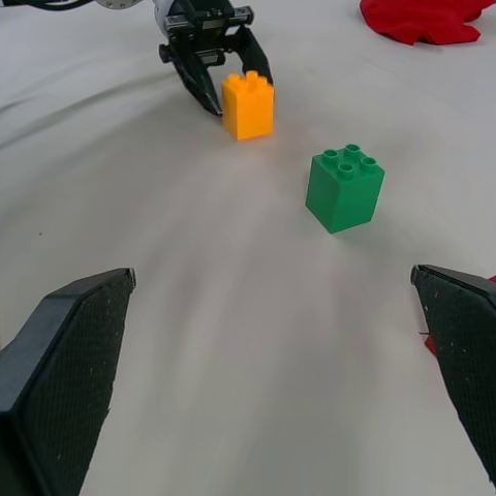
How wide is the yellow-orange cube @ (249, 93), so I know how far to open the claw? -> 3.8 cm
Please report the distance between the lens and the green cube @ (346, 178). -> 22.5 cm
